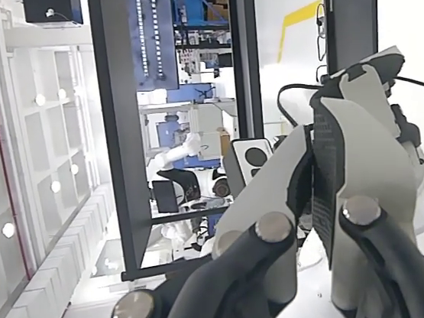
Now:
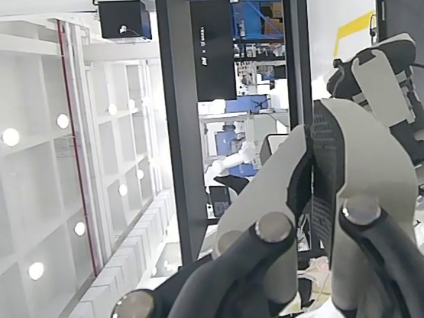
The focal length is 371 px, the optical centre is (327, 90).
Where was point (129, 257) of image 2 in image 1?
[66, 258]
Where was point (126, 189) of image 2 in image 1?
[59, 186]
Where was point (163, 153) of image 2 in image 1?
[100, 146]
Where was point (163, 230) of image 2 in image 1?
[102, 227]
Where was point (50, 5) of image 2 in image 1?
out of view
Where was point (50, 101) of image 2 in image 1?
out of view
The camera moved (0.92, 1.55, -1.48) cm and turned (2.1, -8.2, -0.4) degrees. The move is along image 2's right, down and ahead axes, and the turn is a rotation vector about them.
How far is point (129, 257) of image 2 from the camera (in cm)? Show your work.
Same point in image 1: (66, 258)
Lens distortion: too large to triangulate
Depth ≈ 433.3 cm
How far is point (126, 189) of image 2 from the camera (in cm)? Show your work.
Same point in image 1: (59, 186)
Lens distortion: too large to triangulate
Depth ≈ 498.0 cm
